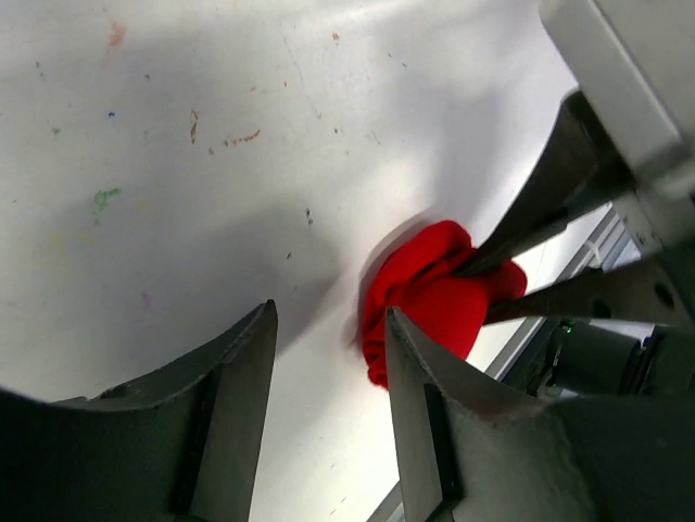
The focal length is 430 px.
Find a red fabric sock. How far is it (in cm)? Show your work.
Pixel: (447, 305)
Edge pixels: (382, 267), (471, 348)
Span in the image = sqrt((471 - 382)^2 + (348 - 267)^2) = 120 px
Actual span: about 5.2 cm
Depth = focal length * actual span / span in the image = 430 * 5.2 / 120 = 18.6 cm
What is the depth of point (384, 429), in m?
0.228
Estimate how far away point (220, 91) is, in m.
0.123
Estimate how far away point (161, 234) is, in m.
0.120
